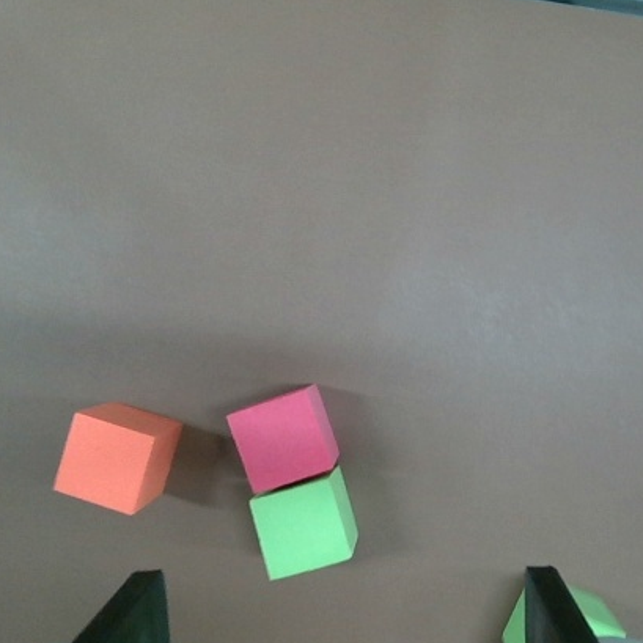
Input: If fog creeps into the image from the bottom edge, which of the green cube at (x=609, y=626) or the orange block at (x=120, y=445) is swallowed first?
Output: the green cube
Input: If you slide a card upward over the picture from the bottom, which of the orange block at (x=120, y=445) or the green cube at (x=609, y=626) disappears later?
Output: the orange block
Input: In a left-right mirrored copy of the photo, which side of the orange block at (x=120, y=445) is the green cube at (x=609, y=626) on, left or right?
Output: left
Input: In the camera image, does the green cube at (x=609, y=626) fail to be on the gripper's right?
Output: no
